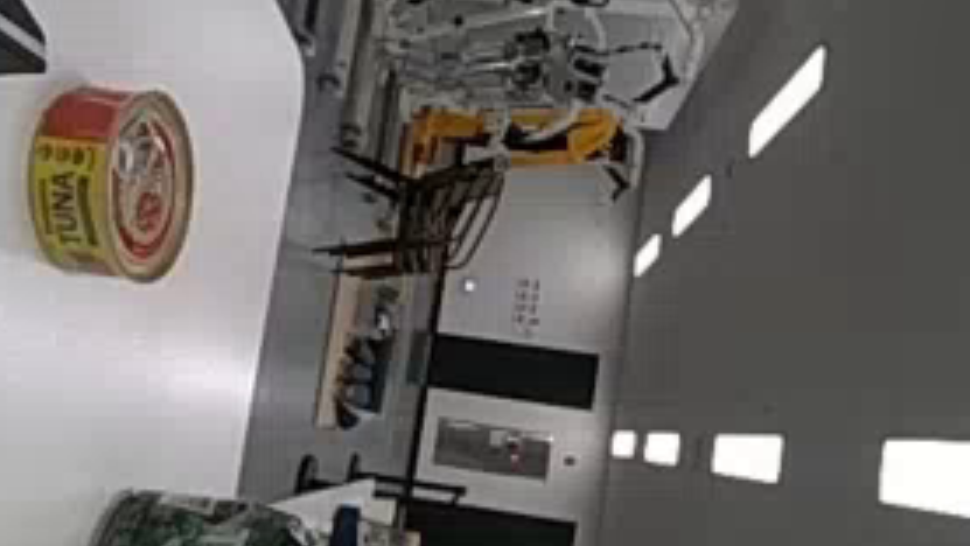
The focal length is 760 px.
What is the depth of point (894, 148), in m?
3.66
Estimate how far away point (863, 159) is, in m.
3.99
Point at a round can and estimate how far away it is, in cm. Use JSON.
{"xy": [110, 169], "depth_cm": 26.8}
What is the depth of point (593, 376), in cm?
968.3
